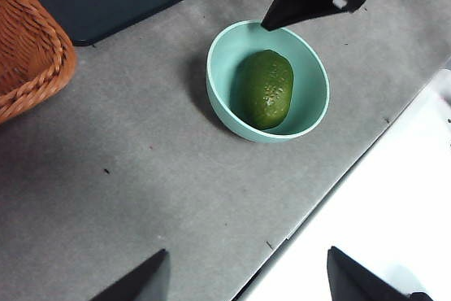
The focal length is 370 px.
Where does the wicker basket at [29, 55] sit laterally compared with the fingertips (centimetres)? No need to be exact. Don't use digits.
Left: seventeen centimetres
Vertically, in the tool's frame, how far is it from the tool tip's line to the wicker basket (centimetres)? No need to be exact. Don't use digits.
Up: five centimetres
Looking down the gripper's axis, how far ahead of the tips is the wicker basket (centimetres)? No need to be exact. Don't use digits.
Twenty centimetres
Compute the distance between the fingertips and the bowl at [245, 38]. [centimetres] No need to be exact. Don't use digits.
Twenty-nine centimetres
